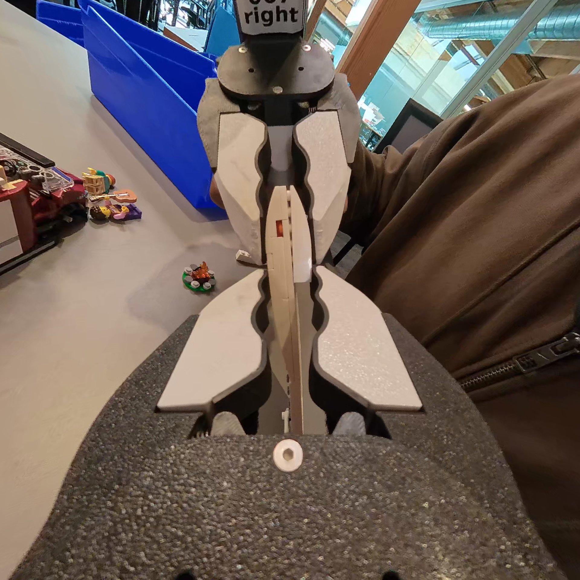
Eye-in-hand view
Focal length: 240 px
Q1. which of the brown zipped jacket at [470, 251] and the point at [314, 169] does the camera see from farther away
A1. The brown zipped jacket at [470, 251] is farther.

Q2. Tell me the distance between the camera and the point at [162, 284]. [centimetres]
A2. Estimated at 22.7 centimetres.

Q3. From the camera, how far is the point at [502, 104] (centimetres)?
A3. About 25.4 centimetres from the camera.

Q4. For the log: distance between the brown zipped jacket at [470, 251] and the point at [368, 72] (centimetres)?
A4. approx 164.3 centimetres

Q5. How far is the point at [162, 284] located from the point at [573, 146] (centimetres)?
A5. 36.3 centimetres or so.

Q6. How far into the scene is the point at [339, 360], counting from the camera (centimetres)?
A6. Approximately 7.5 centimetres.

